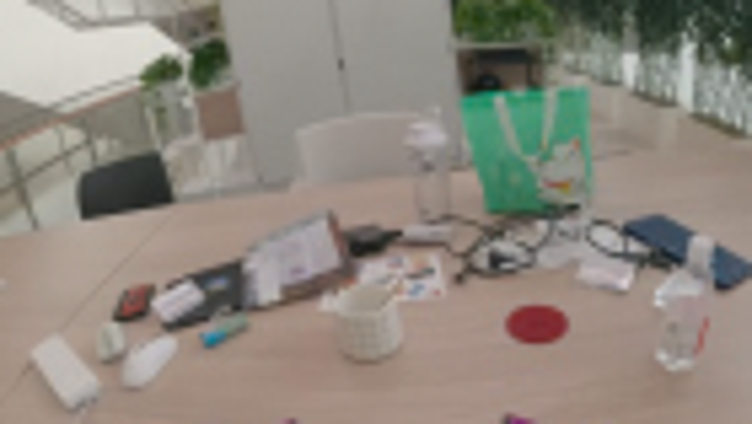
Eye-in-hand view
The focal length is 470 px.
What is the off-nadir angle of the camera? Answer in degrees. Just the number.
68
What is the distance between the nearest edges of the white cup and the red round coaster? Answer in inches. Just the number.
6.0
